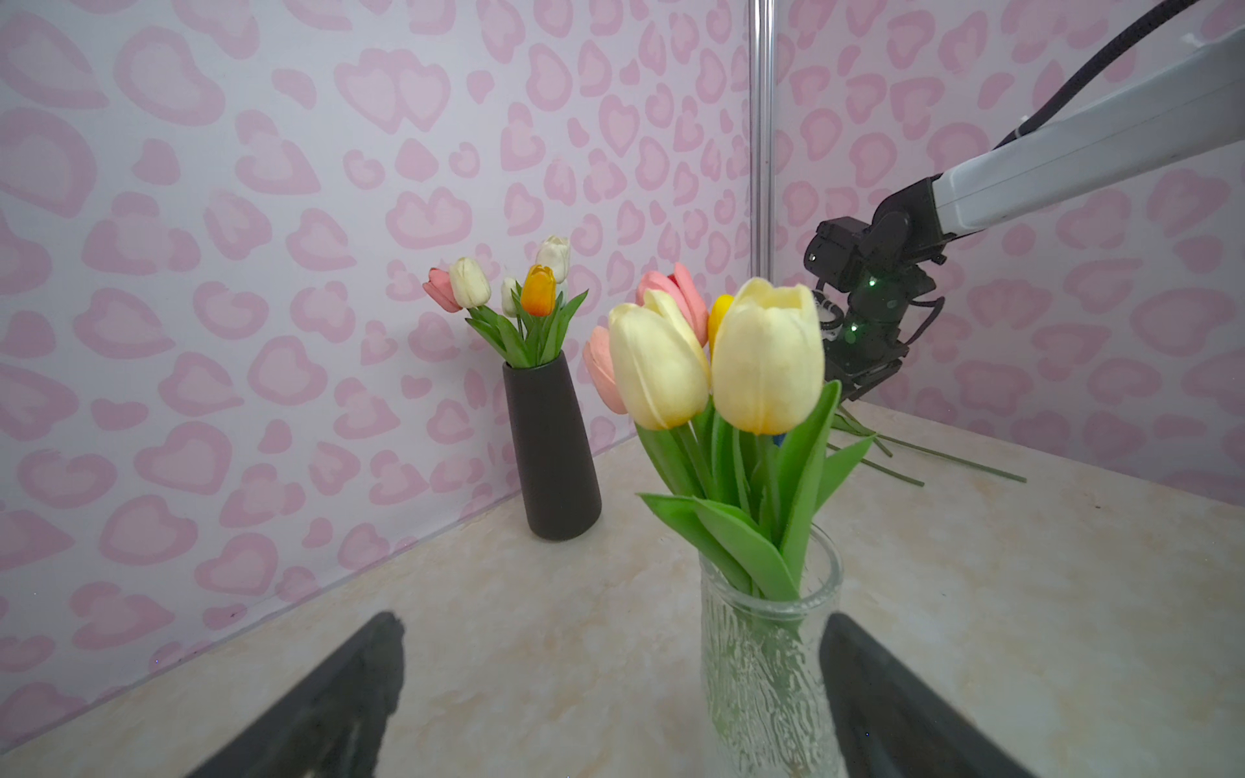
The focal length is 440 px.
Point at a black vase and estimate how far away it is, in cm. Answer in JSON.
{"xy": [546, 419], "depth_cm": 48.4}
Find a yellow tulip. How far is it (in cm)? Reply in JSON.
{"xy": [767, 349], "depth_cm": 11.9}
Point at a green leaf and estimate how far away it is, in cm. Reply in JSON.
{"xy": [723, 520], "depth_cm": 15.7}
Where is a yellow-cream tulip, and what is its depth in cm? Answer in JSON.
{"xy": [469, 282], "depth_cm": 40.8}
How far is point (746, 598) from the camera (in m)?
0.195
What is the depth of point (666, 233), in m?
0.736
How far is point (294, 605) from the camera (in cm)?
51.8
